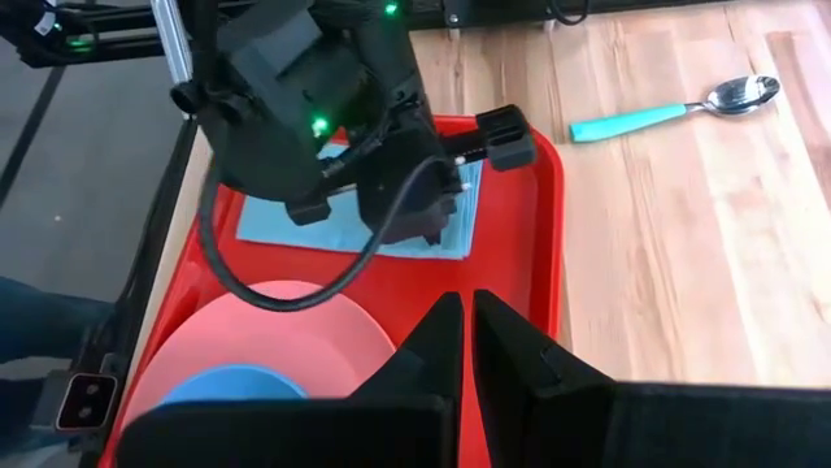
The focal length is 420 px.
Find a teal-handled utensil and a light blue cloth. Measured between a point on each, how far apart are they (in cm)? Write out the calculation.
Teal-handled utensil: pixel (740, 95), depth ≈ 39.3 cm
Light blue cloth: pixel (339, 234), depth ≈ 40.9 cm
Gap across the image ≈ 40.3 cm
Depth gap = 40.9 - 39.3 = 1.6 cm
Distance = √(gap across the image² + depth gap²) = √(40.3² + 1.6²) = 40.3 cm
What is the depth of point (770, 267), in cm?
34.8
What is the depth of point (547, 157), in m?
0.395
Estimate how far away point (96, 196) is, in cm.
156.3
